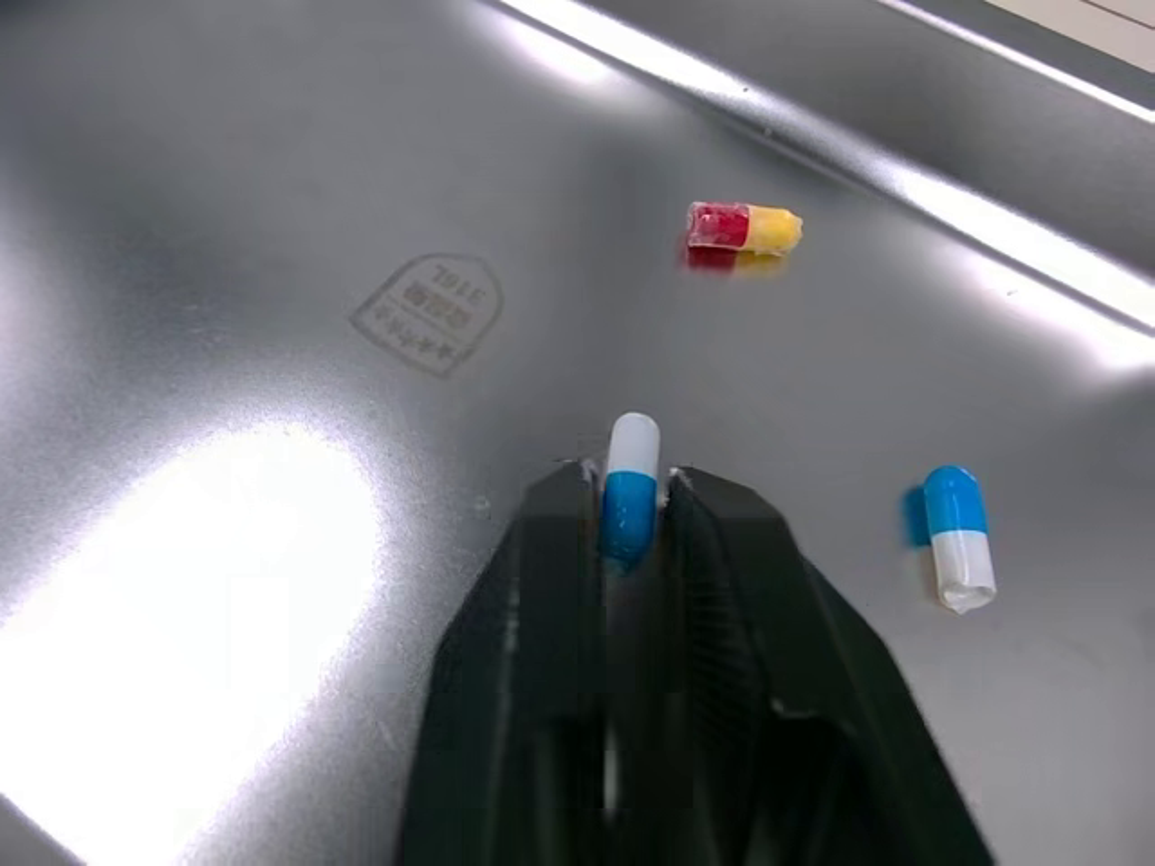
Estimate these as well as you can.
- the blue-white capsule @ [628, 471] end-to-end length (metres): 0.023
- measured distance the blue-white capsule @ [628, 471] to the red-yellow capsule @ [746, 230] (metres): 0.051
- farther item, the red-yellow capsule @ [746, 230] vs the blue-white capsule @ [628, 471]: red-yellow capsule
